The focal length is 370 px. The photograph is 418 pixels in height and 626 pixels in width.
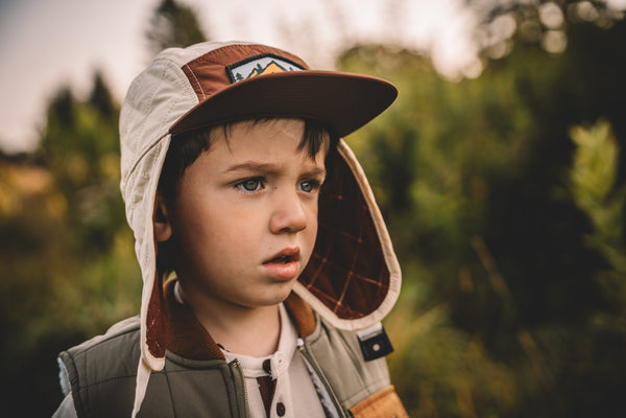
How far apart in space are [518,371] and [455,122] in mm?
2843

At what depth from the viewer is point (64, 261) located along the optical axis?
15.8ft

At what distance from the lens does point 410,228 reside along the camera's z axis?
11.8 ft

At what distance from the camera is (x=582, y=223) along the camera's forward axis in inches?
131

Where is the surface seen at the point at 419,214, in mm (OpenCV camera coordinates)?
(995, 53, 3467)

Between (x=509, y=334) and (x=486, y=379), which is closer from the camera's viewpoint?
(x=486, y=379)

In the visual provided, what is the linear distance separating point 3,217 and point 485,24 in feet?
31.3

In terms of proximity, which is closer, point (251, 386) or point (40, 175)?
point (251, 386)

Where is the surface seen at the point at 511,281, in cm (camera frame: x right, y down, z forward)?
(192, 70, 360)

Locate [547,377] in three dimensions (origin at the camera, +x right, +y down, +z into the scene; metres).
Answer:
(1.55, 1.11, 2.46)

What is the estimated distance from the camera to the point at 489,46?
22.1ft

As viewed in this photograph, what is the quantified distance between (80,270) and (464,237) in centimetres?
438

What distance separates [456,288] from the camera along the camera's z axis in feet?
11.9

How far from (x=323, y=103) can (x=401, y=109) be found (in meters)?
2.73

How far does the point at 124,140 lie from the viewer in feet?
3.49

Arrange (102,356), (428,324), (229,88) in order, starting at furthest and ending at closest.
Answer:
1. (428,324)
2. (102,356)
3. (229,88)

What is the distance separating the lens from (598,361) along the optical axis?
97.0 inches

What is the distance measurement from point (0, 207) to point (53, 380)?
3981mm

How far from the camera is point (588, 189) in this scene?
7.37ft

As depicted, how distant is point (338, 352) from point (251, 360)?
317 mm

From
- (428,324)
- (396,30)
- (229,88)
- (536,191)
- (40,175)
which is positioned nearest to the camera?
(229,88)

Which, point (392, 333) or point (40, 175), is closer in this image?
point (392, 333)

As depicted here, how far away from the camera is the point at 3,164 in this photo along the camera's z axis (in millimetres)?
7754
